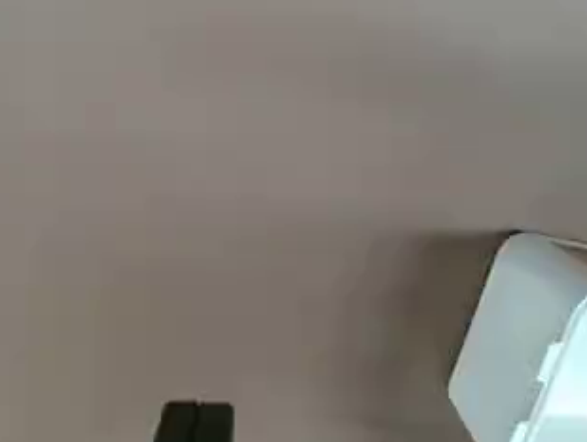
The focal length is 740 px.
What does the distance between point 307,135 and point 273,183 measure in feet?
0.117

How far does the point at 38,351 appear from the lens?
0.462 meters

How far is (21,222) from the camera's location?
1.411 ft

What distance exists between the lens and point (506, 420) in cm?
44.3

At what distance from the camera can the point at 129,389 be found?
0.484m

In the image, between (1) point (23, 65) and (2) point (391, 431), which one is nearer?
(1) point (23, 65)

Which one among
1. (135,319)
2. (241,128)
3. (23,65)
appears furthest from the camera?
(135,319)

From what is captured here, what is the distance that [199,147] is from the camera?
43.6 centimetres

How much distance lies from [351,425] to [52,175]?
0.891 feet

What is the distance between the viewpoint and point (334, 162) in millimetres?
456

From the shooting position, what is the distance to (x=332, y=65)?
434 millimetres

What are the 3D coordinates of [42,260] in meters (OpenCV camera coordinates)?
(-0.154, 0.024, 0.441)

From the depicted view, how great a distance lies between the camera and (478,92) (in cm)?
45.8

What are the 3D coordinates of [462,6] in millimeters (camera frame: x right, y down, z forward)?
(99, -126, 437)

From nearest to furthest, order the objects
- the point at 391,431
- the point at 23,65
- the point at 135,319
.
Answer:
1. the point at 23,65
2. the point at 135,319
3. the point at 391,431

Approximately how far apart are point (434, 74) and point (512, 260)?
0.129 metres

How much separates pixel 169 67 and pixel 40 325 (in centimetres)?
18.2

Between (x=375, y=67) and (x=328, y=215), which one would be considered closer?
(x=375, y=67)

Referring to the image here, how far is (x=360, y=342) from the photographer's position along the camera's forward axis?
0.505m

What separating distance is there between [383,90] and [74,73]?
0.182m

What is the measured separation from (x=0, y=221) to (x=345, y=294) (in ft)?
0.732

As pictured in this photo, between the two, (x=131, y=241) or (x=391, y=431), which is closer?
(x=131, y=241)

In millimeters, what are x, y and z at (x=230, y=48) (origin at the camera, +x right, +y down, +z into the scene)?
(-37, -99, 419)
